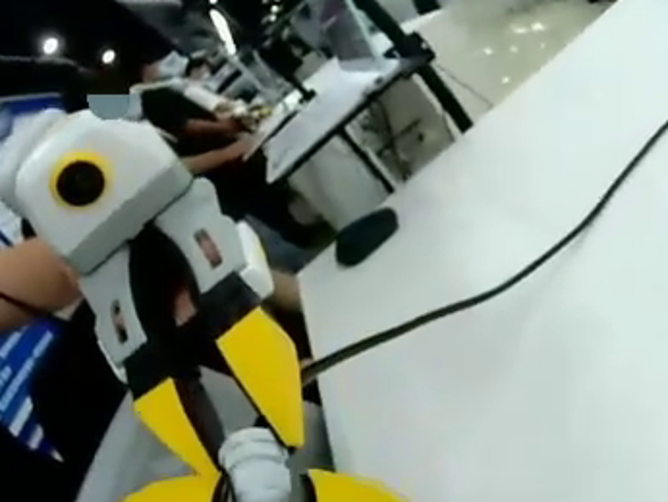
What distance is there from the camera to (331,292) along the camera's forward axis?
1.748 ft

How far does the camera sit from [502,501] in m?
0.199

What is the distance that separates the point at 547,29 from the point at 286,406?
3900 millimetres

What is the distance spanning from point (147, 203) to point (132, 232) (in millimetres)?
17

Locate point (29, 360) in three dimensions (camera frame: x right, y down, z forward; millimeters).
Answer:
(-1223, 442, 1286)

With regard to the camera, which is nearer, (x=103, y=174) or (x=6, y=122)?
(x=103, y=174)

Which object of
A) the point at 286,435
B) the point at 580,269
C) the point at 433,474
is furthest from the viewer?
the point at 580,269

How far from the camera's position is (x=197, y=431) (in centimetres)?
14.1

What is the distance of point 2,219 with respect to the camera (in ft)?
4.571

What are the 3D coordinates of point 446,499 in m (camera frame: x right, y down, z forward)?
(0.082, 0.157, 0.225)

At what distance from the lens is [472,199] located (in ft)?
1.543

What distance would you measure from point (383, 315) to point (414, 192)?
230mm

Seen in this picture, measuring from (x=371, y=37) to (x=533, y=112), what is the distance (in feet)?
0.820

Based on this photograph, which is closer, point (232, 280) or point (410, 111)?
point (232, 280)

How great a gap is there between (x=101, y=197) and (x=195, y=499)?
0.124 metres

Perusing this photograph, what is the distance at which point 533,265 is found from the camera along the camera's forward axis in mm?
321

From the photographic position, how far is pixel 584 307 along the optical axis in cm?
26.4

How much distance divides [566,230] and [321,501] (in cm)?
33.5

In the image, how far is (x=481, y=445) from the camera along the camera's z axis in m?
0.242

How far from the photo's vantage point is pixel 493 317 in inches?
12.70

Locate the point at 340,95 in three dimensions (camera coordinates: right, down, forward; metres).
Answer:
(0.021, -0.277, 0.698)

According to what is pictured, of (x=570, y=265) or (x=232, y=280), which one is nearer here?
(x=232, y=280)

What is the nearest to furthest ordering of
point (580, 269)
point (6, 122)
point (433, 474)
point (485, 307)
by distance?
point (433, 474), point (580, 269), point (485, 307), point (6, 122)
